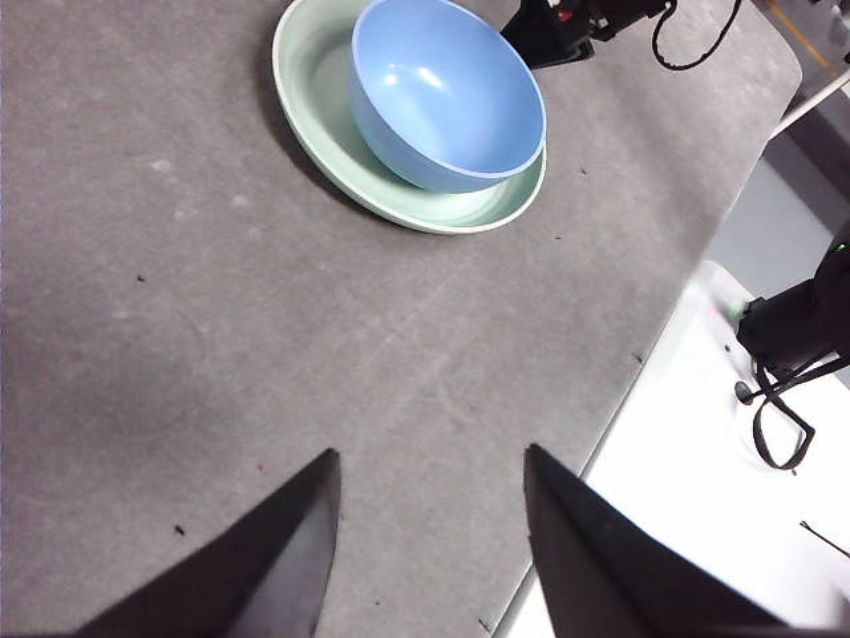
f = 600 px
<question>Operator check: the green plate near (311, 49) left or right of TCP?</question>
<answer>Left</answer>
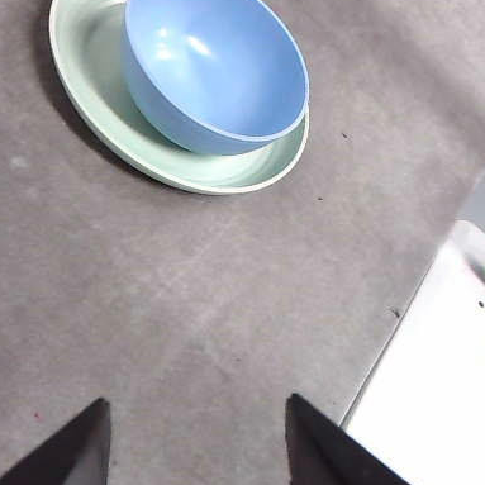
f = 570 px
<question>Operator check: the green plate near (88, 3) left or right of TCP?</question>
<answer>Left</answer>
